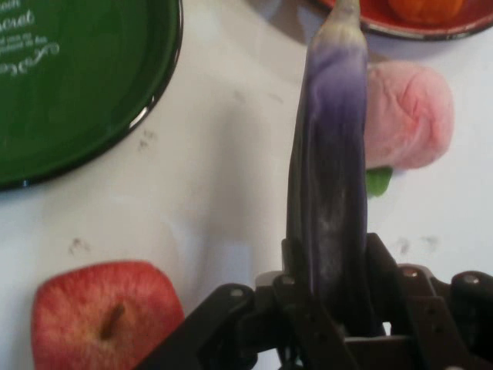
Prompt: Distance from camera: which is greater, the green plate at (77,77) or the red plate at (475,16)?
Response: red plate

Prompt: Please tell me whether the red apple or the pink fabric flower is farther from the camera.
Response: pink fabric flower

